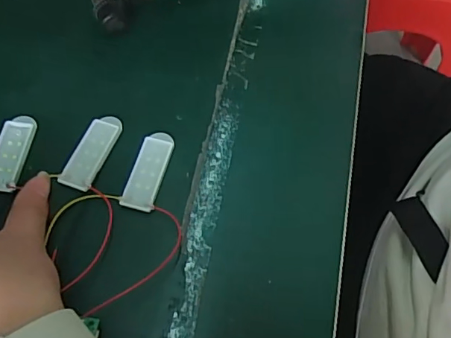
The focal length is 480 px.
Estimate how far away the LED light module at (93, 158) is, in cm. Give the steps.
Opposite edges: (114, 117), (71, 187)
Physical size ≈ 5.5 cm
Apparent size = √((114 − 71)² + (187 − 117)²) = 82 px
Depth = focal length × physical size ÷ apparent size = 480 × 5.5 ÷ 82 = 32.2 cm
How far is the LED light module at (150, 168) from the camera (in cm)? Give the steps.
Opposite edges: (160, 132), (134, 209)
Physical size ≈ 5.4 cm
Apparent size = √((160 − 134)² + (209 − 132)²) = 81 px
Depth = focal length × physical size ÷ apparent size = 480 × 5.4 ÷ 81 = 32.0 cm
